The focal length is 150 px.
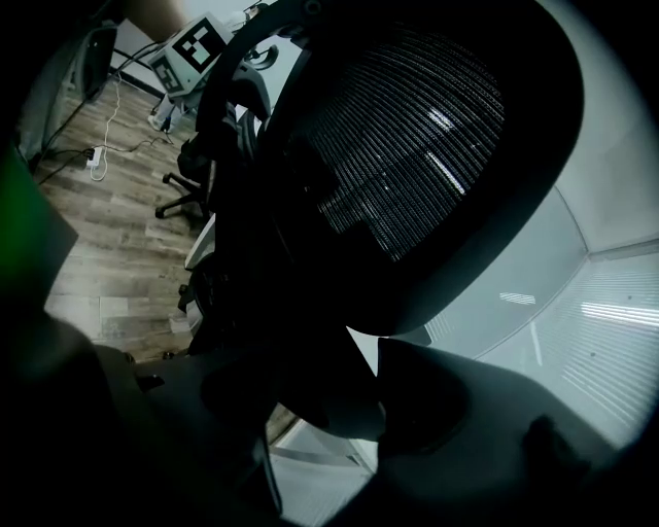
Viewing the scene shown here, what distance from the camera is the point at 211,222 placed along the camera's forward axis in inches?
26.08

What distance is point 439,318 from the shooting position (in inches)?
28.62

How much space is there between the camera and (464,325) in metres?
0.661

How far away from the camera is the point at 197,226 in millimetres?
1033

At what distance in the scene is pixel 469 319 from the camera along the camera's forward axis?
0.656 metres

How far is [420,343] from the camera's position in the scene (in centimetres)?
74.1

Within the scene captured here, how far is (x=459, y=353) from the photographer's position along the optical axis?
642mm
